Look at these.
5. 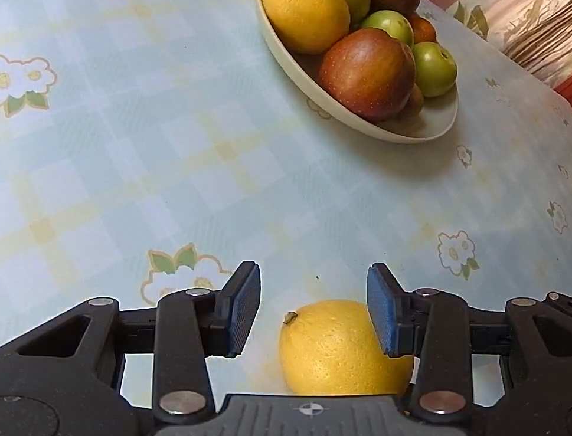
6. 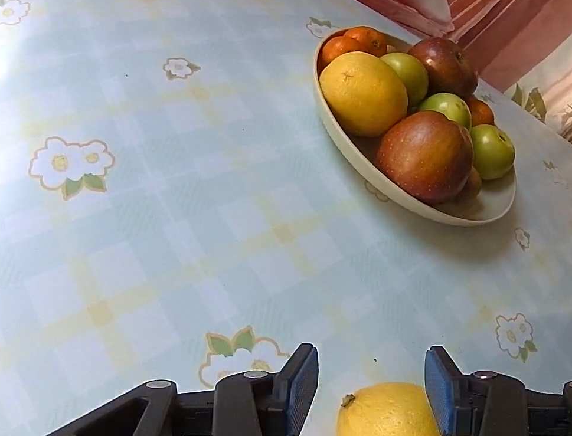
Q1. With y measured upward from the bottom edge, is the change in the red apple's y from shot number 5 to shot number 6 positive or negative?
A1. Negative

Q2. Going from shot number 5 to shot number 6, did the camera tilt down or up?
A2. Up

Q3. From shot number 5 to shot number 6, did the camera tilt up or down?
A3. Up

